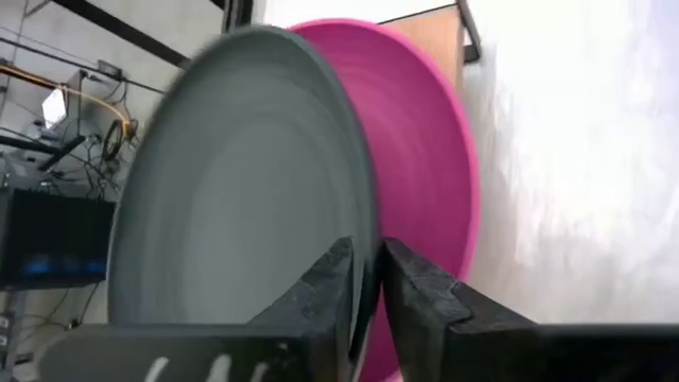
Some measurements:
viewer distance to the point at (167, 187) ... 19 centimetres
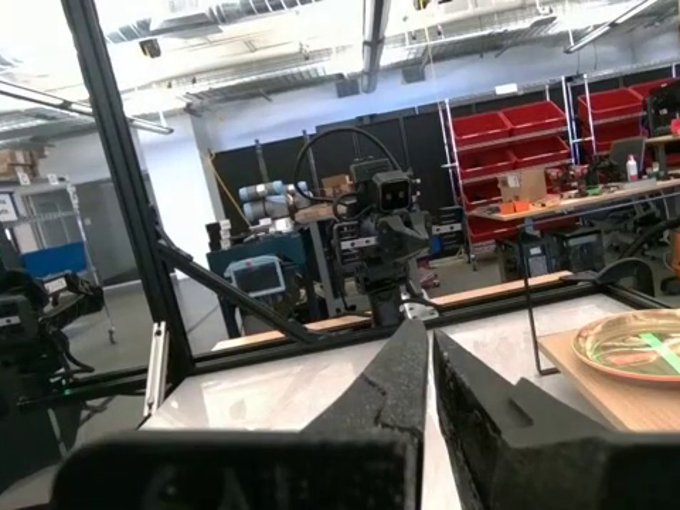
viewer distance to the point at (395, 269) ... 74 centimetres
